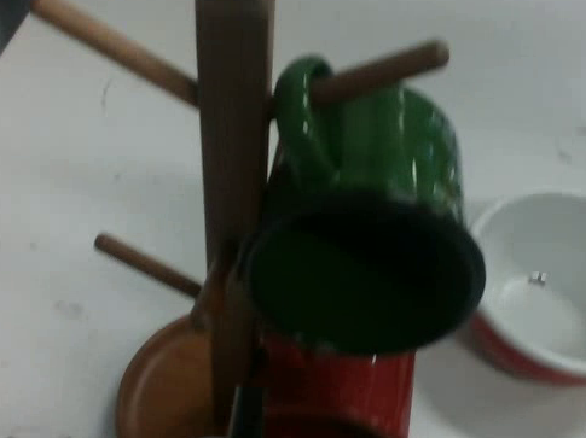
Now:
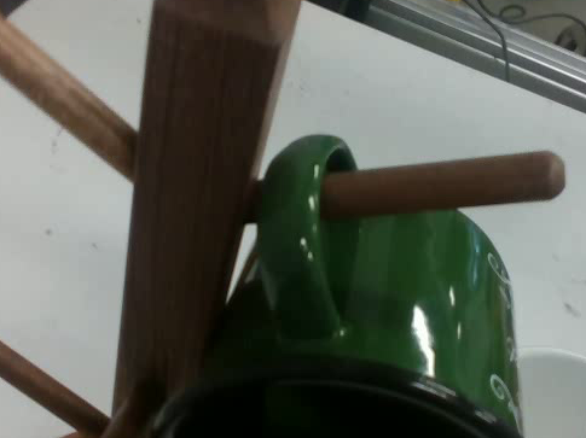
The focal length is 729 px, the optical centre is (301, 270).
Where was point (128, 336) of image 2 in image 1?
[210, 212]
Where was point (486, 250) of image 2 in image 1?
[431, 110]
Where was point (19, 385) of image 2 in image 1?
[142, 269]
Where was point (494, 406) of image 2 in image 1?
[440, 202]
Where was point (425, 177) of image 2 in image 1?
[369, 71]
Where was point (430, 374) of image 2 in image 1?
[395, 190]
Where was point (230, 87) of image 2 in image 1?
[244, 43]
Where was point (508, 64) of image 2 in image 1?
out of view
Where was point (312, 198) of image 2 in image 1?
[305, 97]
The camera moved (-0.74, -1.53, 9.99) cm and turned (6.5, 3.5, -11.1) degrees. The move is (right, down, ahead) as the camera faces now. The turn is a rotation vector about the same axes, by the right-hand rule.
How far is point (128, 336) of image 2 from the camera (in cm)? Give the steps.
Same point in image 1: (210, 212)
Lens distortion: small
With the camera's turn undone = (210, 212) rotated by (-6.5, -3.5, 11.1) degrees = (170, 273)
Disparity in y = 273 - 336 = -63 px
Pixels from centre = 273 - 270 = 3 px
Depth = (focal length · move down - pixels from centre · move ahead) / disparity = (729 · (-1.53) - 3 · 9.99) / (-63) = (-1115.37 - 29.97) / (-63) = -1145.34 / (-63) = 18.2 cm
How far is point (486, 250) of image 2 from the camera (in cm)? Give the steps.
Same point in image 1: (431, 110)
Lens distortion: small
With the camera's turn undone = (431, 110) rotated by (-6.5, -3.5, 11.1) degrees = (404, 218)
Disparity in x = 404 - 486 = -82 px
Pixels from centre = 404 - 301 = 103 px
Depth = (focal length · move right - pixels from centre · move ahead) / disparity = (729 · (-0.74) - 103 · 9.99) / (-82) = (-539.46 - 1028.97) / (-82) = -1568.43 / (-82) = 19.1 cm
